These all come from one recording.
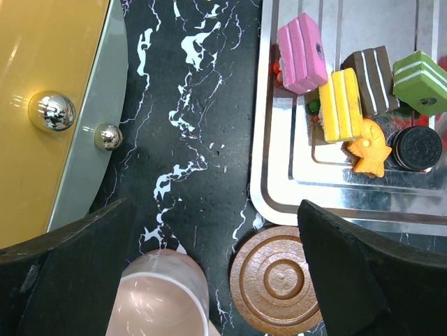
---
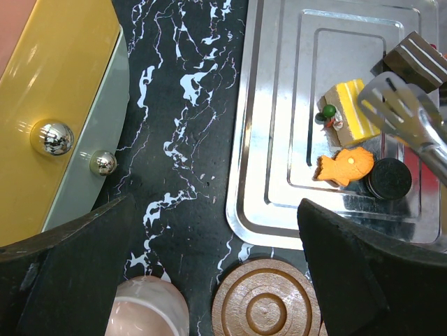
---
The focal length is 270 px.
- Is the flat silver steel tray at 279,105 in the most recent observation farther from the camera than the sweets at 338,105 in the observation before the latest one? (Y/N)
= Y.
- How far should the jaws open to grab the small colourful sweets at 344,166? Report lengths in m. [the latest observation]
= 0.036
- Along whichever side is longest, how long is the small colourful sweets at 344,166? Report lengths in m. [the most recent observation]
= 0.066
